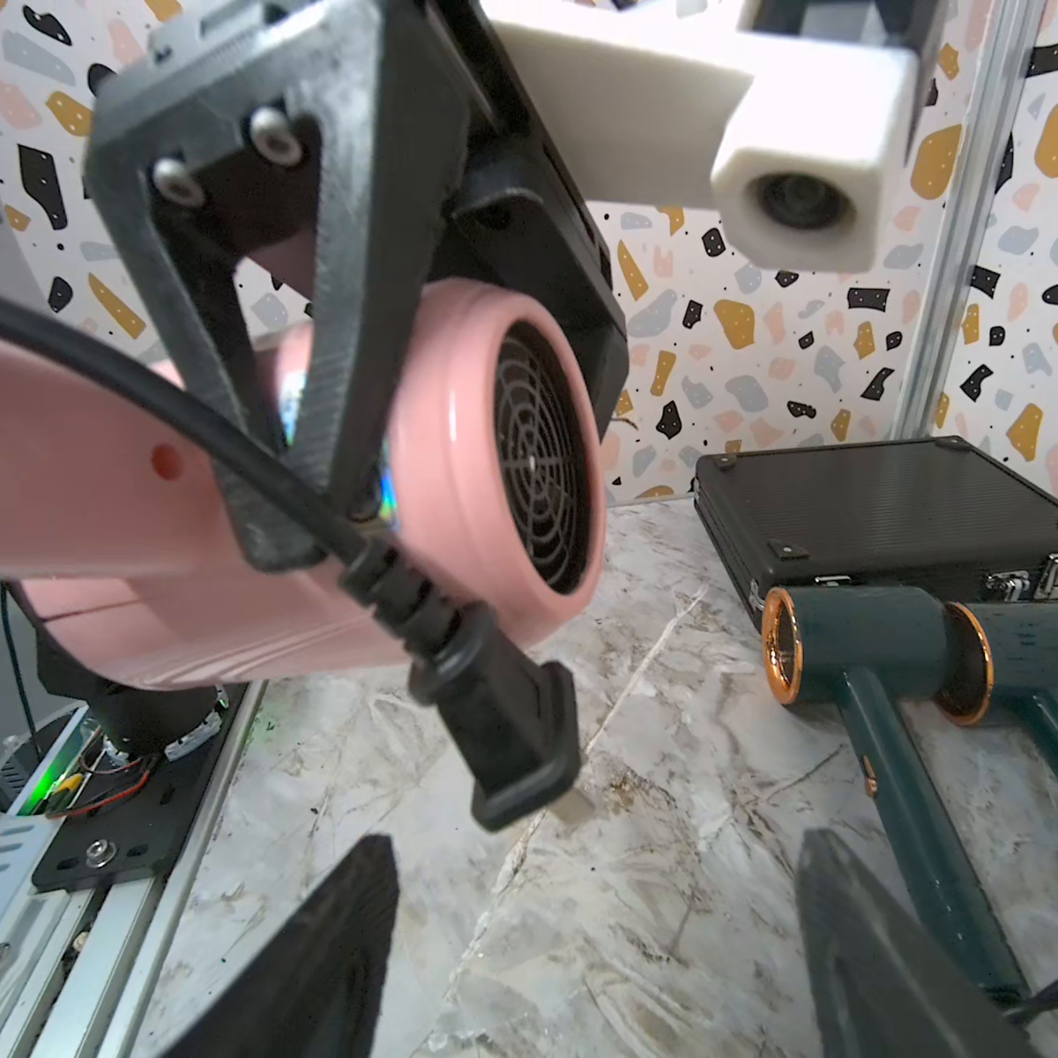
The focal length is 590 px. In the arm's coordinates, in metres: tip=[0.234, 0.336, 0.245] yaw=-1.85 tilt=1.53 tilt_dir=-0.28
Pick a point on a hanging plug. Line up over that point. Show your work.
Hanging plug: pixel (499, 724)
Going straight down, the gripper lands: below the picture
Offset right in the picture ≈ -0.016 m
Offset up in the picture ≈ 0.007 m
Picture right, in the arm's axes = (cos(yaw), sin(yaw)) = (cos(-1.85), sin(-1.85)) = (-0.276, -0.961)
Picture up, in the arm's axes = (-sin(yaw), cos(yaw)) = (0.961, -0.276)
Move = offset right × picture right + offset up × picture up = -0.016 × (-0.276, -0.961) + 0.007 × (0.961, -0.276) = (0.011, 0.013) m
New position = tip + move = (0.234, 0.336) + (0.011, 0.013) = (0.245, 0.349) m
Length of the move = √(0.011² + 0.013²) = 0.017 m
Lined up to begin with (within 0.02 m)? 0.017 < 0.02, so yes
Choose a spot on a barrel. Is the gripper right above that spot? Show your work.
Barrel: pixel (463, 438)
Going straight down, the gripper lands: below the picture
Offset right in the picture ≈ -0.023 m
Offset up in the picture ≈ 0.028 m
Picture right, in the arm's axes = (cos(yaw), sin(yaw)) = (cos(-1.85), sin(-1.85)) = (-0.276, -0.961)
Picture up, in the arm's axes = (-sin(yaw), cos(yaw)) = (0.961, -0.276)
Move = offset right × picture right + offset up × picture up = -0.023 × (-0.276, -0.961) + 0.028 × (0.961, -0.276) = (0.033, 0.014) m
New position = tip + move = (0.234, 0.336) + (0.033, 0.014) = (0.267, 0.350) m
Length of the move = √(0.033² + 0.014²) = 0.036 m
Lined up (within 0.02 m)? 0.036 ≥ 0.02, so no
